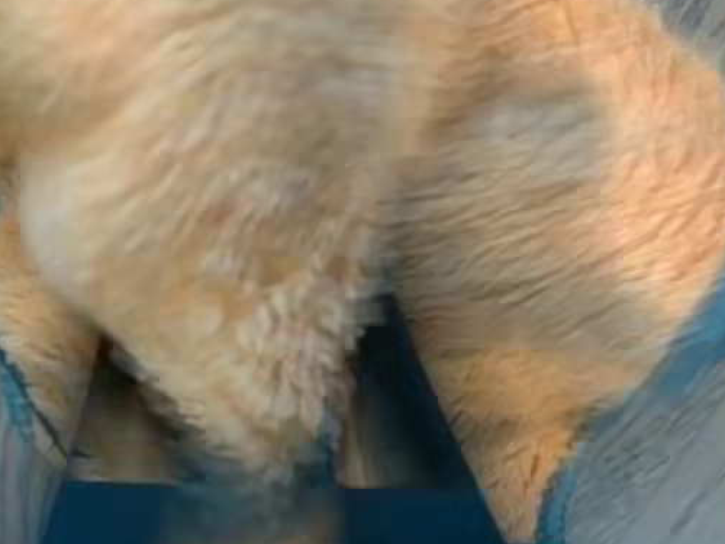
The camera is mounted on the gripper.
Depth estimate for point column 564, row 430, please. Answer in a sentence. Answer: The estimated depth of point column 564, row 430 from the camera is 5.8 inches.
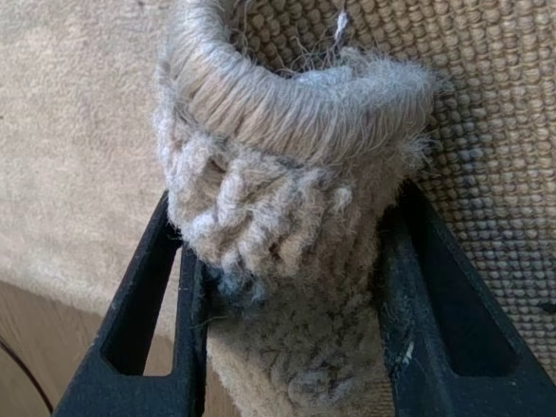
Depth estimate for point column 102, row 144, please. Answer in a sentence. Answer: The estimated depth of point column 102, row 144 from the camera is 18.4 inches.
